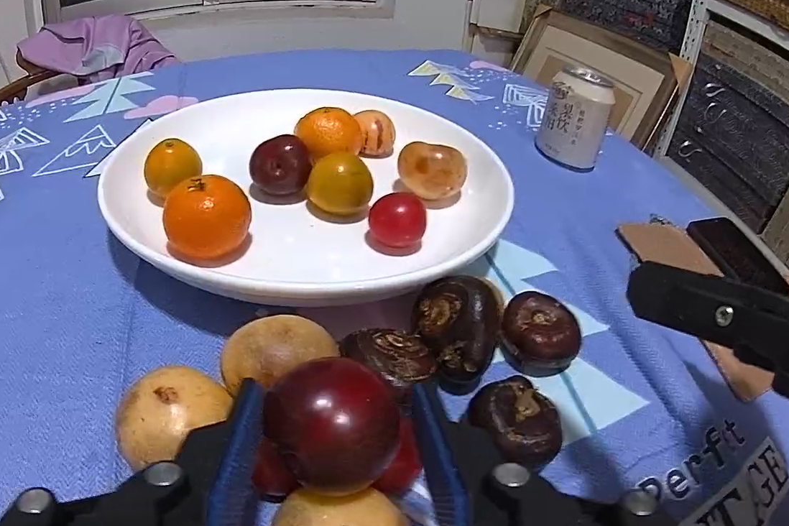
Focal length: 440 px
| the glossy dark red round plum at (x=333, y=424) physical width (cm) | 4 |
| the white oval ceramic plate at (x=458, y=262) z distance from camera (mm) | 191 |
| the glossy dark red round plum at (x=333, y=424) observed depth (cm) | 11 |
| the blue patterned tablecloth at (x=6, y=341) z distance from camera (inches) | 7 |
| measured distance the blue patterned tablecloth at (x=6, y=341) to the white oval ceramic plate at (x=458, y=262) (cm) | 23 |
